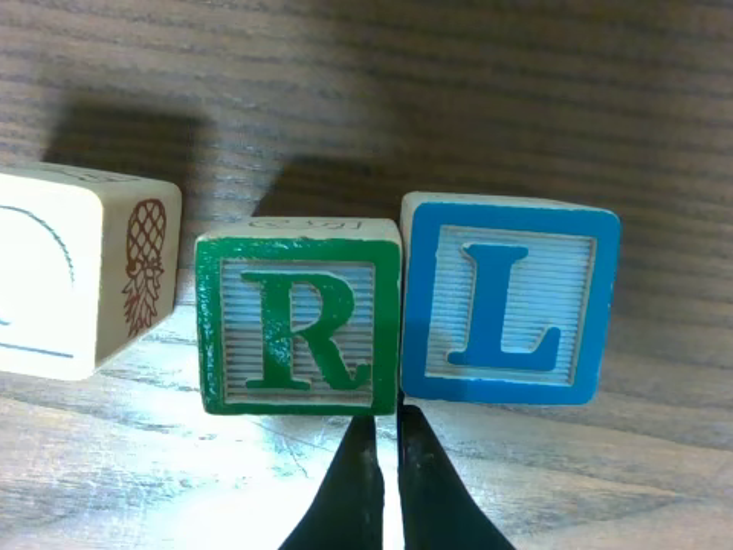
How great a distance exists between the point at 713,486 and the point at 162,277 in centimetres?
12.9

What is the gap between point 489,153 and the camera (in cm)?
9.7

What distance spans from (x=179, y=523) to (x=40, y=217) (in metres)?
0.079

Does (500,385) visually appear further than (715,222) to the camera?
No

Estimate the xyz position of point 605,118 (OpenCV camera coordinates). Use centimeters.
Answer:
(4.7, -3.0, 9.5)

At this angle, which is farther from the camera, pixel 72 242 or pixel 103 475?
pixel 103 475

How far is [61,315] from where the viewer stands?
0.074m

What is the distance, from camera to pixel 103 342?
7.7cm

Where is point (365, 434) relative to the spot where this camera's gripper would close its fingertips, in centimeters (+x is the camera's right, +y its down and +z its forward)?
(-0.2, -0.8, -1.3)

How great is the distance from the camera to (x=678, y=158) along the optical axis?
96mm

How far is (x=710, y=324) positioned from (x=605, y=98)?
53 millimetres

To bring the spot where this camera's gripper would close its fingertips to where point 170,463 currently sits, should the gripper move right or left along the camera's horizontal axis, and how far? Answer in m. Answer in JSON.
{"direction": "left", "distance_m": 0.046}

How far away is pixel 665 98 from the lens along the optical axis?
9.4 centimetres

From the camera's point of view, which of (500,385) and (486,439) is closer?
(500,385)

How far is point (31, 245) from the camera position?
0.072 meters

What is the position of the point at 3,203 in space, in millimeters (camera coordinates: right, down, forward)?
(-51, -10, 71)

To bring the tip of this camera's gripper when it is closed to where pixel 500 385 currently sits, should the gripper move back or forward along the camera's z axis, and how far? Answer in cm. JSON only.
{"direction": "back", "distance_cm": 1.7}

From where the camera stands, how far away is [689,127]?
95 mm

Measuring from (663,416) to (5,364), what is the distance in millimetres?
125

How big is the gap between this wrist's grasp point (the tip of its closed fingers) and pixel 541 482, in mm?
43

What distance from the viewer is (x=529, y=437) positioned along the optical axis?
109 millimetres

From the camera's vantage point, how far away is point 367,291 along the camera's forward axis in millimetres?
71

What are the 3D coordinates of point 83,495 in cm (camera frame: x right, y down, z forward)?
(-6.5, 5.0, 11.4)

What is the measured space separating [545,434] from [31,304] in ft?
0.330

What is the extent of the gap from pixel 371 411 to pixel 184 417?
0.054m
